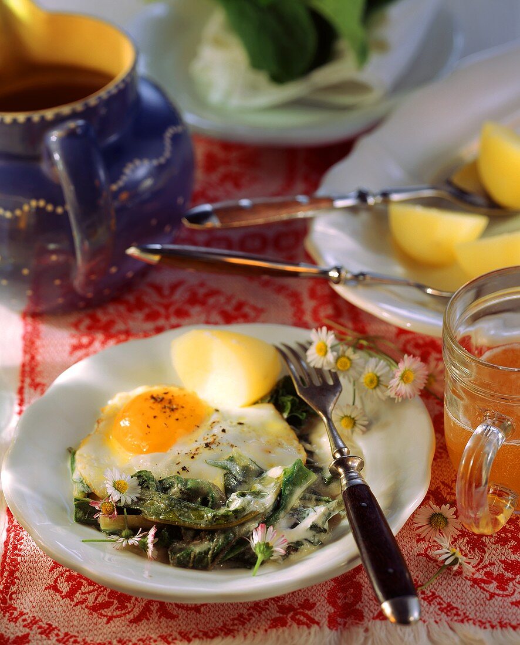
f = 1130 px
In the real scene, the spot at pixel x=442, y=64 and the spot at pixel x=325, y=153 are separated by 12.9 centimetres, point to point.
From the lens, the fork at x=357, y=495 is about 55.3 centimetres away.
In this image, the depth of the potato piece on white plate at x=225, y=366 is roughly 64.3 centimetres.
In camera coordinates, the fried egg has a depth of 61.7 centimetres.
